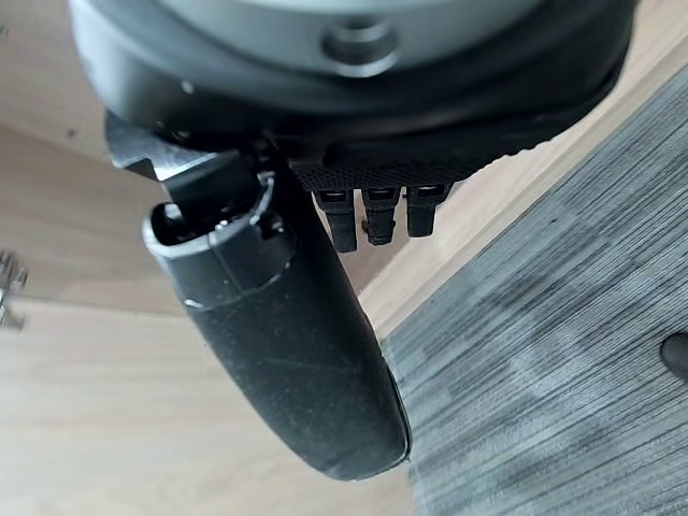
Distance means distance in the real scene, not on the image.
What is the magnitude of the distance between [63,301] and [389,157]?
478 mm

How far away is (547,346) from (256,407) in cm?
65.3

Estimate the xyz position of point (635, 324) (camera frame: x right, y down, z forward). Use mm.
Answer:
(457, 87, 507)

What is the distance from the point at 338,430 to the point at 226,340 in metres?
0.04

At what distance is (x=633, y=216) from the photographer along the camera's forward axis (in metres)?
0.54

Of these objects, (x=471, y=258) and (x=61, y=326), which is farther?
(x=471, y=258)

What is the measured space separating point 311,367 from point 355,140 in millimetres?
46

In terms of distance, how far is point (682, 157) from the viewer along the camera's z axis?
0.51 meters

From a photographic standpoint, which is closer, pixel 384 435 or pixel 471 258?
pixel 384 435

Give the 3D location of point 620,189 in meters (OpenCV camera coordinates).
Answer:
(0.475, -0.134, 0.556)

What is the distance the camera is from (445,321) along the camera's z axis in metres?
0.74

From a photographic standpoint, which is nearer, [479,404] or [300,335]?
[300,335]

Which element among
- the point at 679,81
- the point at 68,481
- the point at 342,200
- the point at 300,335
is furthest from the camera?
the point at 679,81

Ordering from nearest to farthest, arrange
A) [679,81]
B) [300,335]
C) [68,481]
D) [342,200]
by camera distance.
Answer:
[300,335], [342,200], [68,481], [679,81]

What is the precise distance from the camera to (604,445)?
0.51 m

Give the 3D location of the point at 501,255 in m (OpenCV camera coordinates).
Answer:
(0.328, -0.027, 0.673)

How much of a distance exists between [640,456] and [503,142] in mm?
650

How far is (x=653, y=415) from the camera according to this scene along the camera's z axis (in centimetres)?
47.2

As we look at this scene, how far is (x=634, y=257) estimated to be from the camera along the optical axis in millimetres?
524

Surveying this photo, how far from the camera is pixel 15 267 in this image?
1.262 ft

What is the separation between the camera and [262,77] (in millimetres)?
47

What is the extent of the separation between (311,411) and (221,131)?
5.9cm

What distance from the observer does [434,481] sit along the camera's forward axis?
2.254ft
